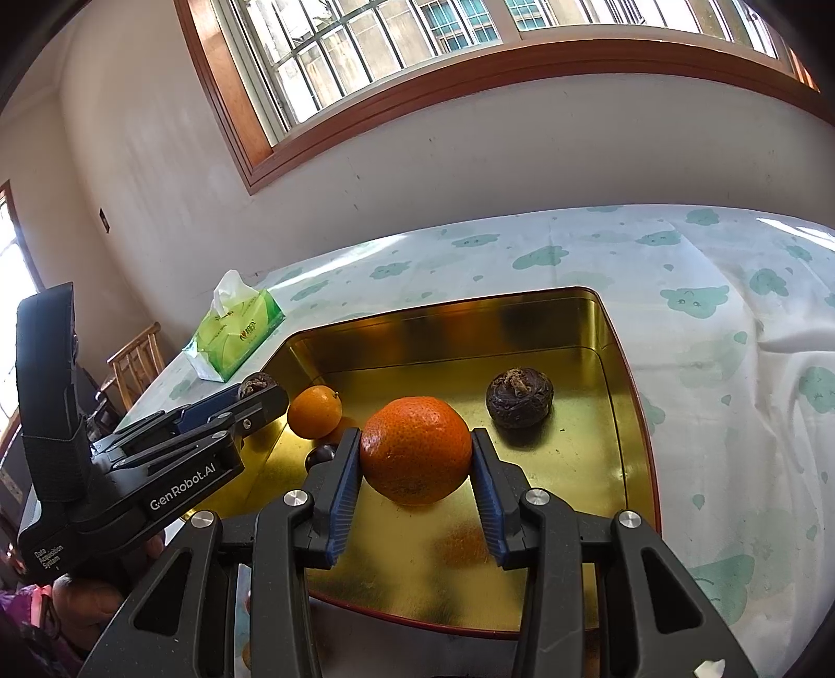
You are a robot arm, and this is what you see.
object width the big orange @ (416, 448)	4 centimetres
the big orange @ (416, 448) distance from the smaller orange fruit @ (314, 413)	13 centimetres
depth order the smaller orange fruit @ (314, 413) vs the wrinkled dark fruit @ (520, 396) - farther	the smaller orange fruit
